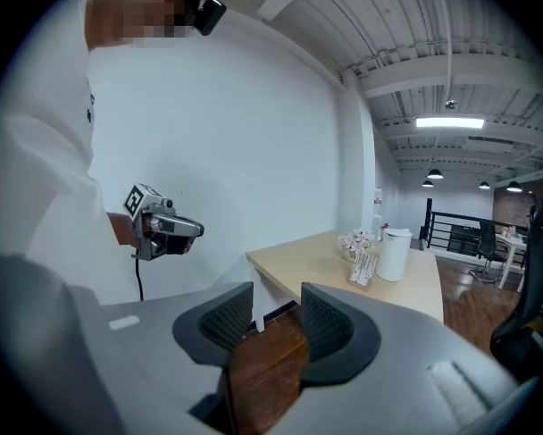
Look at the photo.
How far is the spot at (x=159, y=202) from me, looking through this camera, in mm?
288 mm.
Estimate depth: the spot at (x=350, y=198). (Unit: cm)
140.0 cm.
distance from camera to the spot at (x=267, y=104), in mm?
812 mm.
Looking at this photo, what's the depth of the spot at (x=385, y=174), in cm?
253.3 cm.
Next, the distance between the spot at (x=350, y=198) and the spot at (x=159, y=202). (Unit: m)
1.637 m.
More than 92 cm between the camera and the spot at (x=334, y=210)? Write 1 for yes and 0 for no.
1
